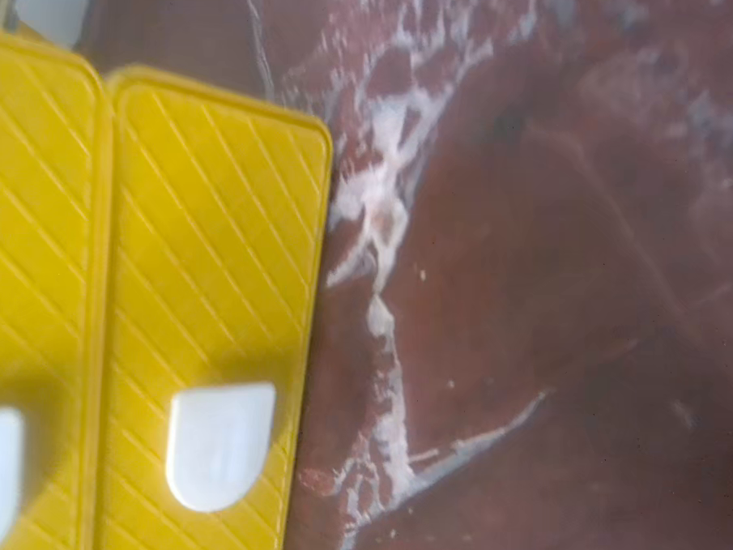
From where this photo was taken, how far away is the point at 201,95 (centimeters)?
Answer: 13.9 cm.
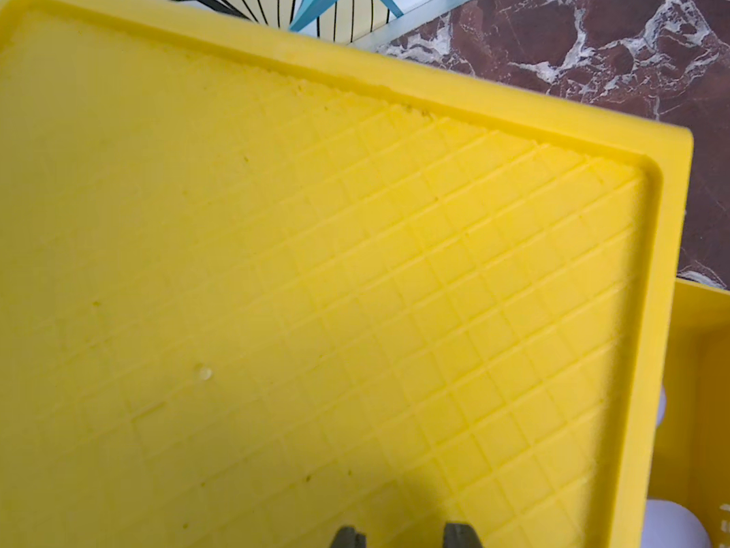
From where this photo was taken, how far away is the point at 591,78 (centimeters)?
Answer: 38.3 cm.
